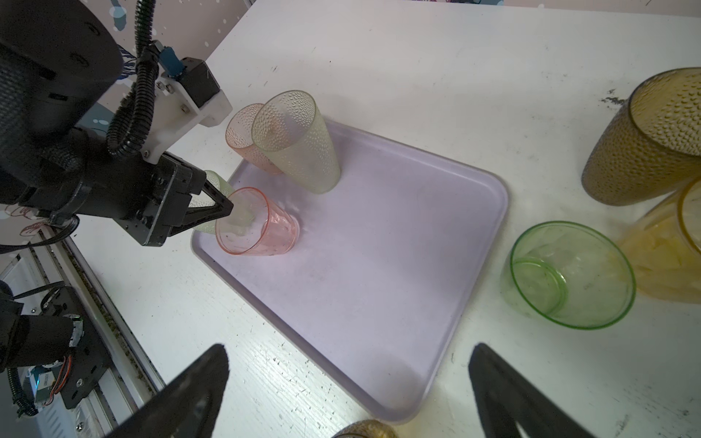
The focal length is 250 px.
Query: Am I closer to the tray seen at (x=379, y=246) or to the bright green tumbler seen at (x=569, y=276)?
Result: the tray
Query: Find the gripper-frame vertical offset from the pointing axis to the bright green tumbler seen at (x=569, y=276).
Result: down 6.6 cm
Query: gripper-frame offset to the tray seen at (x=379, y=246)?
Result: right 3.9 cm, down 8.1 cm and forward 19.1 cm
